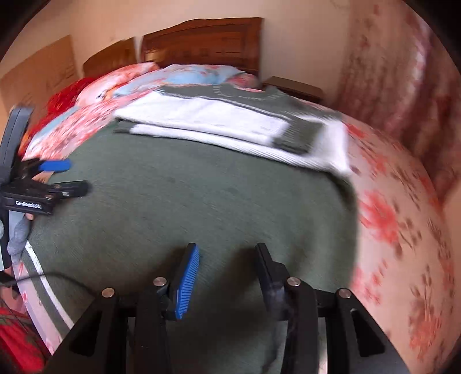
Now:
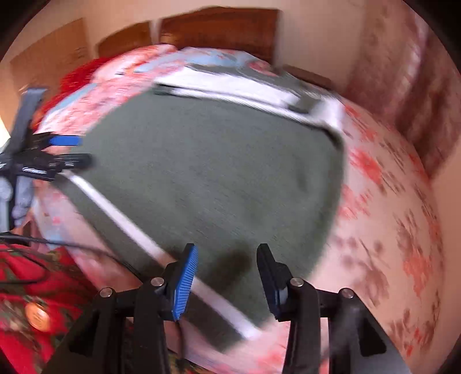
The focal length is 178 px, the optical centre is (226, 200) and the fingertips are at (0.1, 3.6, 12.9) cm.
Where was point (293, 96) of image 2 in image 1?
[285, 126]
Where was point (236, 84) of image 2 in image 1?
[208, 114]
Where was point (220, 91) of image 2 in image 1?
[187, 125]
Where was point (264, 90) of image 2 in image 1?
[246, 121]
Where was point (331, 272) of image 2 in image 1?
out of view
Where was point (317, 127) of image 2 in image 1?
[318, 171]
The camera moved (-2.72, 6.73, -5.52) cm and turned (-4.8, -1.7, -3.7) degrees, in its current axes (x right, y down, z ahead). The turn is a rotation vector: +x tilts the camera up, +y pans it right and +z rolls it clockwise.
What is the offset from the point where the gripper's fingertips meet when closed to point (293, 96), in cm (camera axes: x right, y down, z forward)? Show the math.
In image 1: (285, 126)
Lens distortion: too large to triangulate
Depth by eye: about 24.6 cm
Right of the camera: about 11.3 cm
Down from the camera: about -17.6 cm
Offset = (right, down, depth) - fingertips = (11.3, -17.6, 24.6) - (0.1, 3.6, 12.9) = (11.2, -21.2, 11.7) cm
Would the fingertips close on that exact spot? no
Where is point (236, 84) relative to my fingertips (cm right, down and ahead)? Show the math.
In image 1: (208, 114)
Lens distortion: too large to triangulate
Depth by eye: about 25.6 cm
Right of the camera: about 1.6 cm
Down from the camera: about -19.8 cm
Offset = (right, down, depth) - fingertips = (1.6, -19.8, 25.6) - (0.1, 3.6, 12.9) = (1.5, -23.4, 12.7) cm
Would the fingertips close on that exact spot? no
